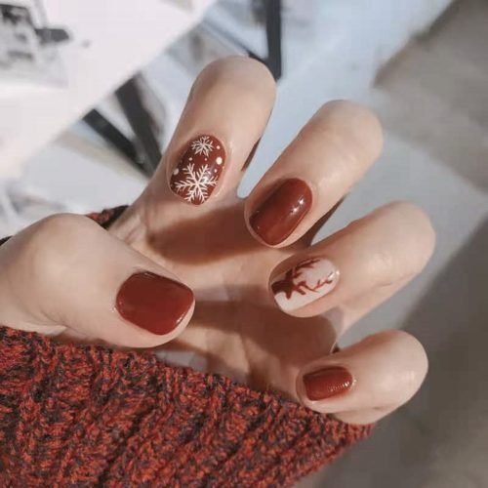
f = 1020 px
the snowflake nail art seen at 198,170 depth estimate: 0.18 metres.
